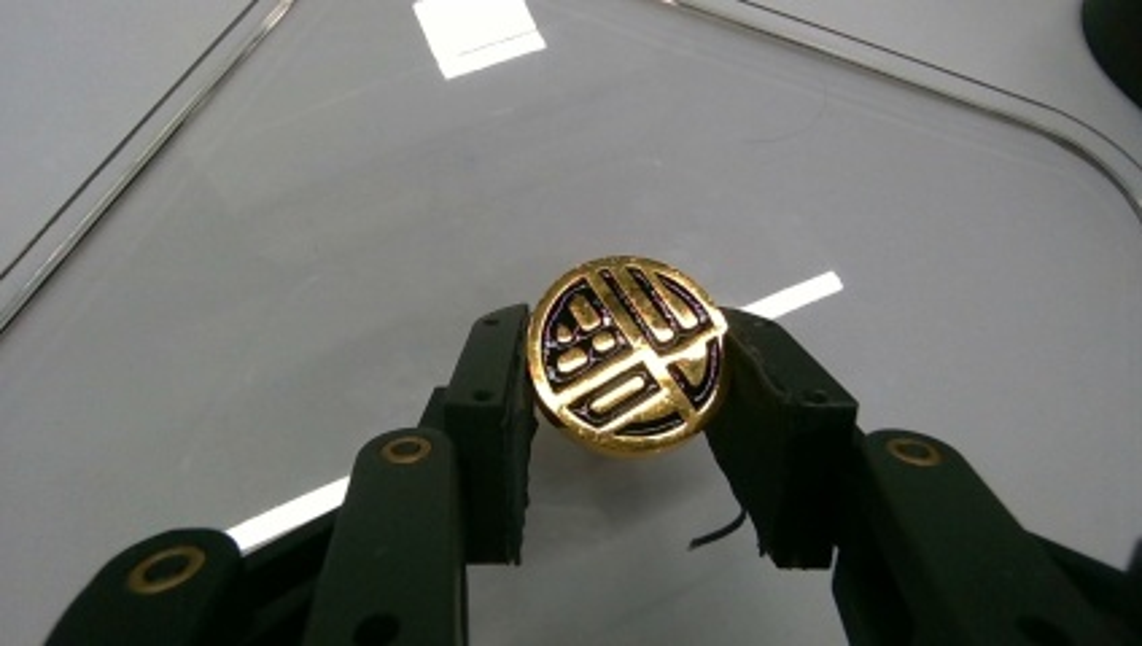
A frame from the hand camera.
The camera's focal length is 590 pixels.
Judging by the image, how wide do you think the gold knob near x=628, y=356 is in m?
approximately 0.029 m
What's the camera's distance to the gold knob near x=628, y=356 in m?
approximately 0.088 m
